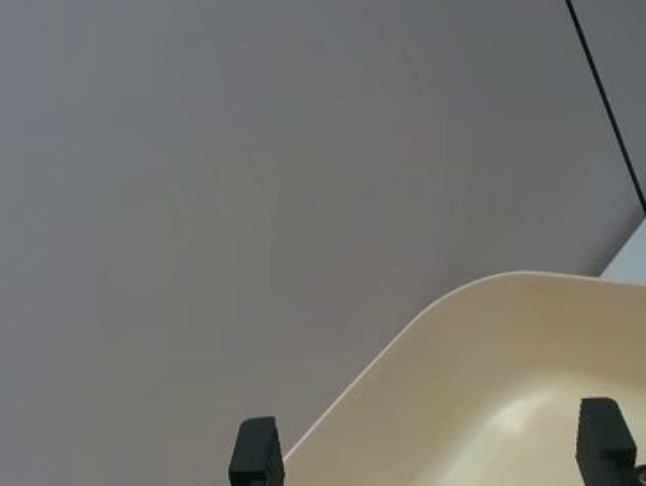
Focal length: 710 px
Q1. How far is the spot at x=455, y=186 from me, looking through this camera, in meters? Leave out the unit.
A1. 0.358

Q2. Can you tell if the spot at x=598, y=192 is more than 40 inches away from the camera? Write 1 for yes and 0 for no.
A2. 0

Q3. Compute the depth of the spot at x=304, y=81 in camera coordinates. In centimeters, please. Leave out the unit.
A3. 29.4

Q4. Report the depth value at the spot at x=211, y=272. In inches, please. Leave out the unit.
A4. 11.0

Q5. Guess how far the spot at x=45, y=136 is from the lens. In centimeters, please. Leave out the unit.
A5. 23.7

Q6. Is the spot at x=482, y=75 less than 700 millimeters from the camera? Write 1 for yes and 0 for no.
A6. 1

